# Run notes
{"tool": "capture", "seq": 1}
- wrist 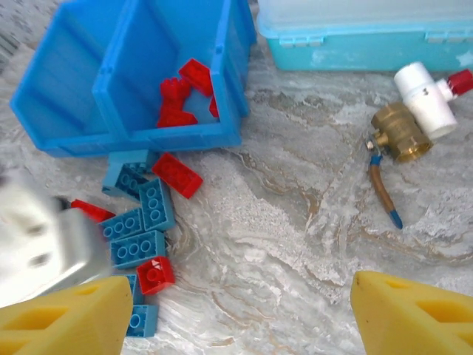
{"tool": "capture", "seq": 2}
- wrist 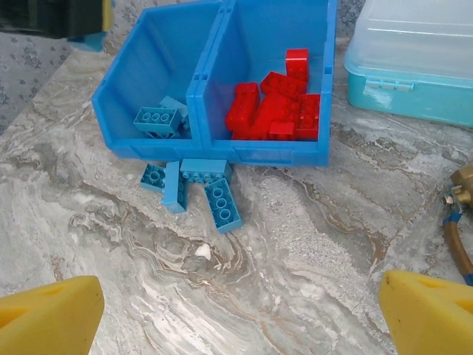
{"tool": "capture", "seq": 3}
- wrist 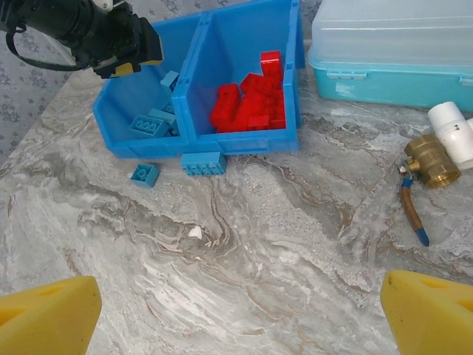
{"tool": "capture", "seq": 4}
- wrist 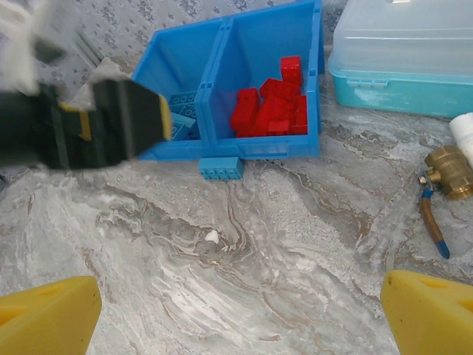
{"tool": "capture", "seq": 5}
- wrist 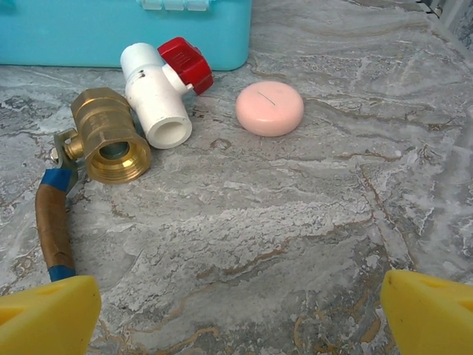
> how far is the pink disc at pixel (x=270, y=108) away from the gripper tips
about 13.8 cm
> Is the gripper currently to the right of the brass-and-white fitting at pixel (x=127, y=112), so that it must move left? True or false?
true
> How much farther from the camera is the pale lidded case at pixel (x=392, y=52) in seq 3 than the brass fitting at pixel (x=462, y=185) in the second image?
4.9 cm
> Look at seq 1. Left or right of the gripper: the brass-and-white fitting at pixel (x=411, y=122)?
right
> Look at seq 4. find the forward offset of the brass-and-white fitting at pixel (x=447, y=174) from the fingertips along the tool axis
about 22.5 cm
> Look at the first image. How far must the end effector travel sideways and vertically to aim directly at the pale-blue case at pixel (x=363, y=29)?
13.5 cm right / 8.5 cm up
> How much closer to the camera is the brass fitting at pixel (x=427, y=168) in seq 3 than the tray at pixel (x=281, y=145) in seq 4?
6.3 cm
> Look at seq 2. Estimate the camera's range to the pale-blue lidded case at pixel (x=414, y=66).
about 31.6 cm
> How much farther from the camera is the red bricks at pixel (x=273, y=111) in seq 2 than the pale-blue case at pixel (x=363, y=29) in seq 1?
8.3 cm
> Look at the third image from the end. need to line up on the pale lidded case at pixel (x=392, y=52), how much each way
18.7 cm right / 6.2 cm up
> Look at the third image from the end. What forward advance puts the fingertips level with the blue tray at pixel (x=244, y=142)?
about 30.9 cm
